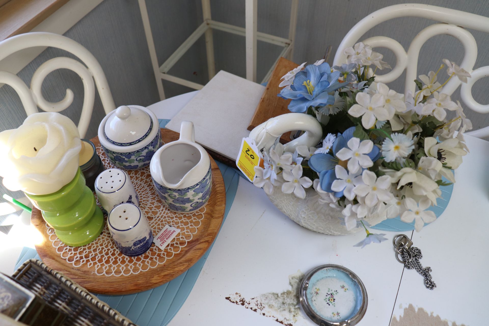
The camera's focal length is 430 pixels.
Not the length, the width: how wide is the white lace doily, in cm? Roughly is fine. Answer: 22 cm.
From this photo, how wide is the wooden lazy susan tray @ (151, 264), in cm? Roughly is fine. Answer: 26 cm.
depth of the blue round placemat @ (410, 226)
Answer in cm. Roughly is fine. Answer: 68 cm.
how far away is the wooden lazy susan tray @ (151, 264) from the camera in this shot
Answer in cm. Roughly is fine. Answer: 61 cm.
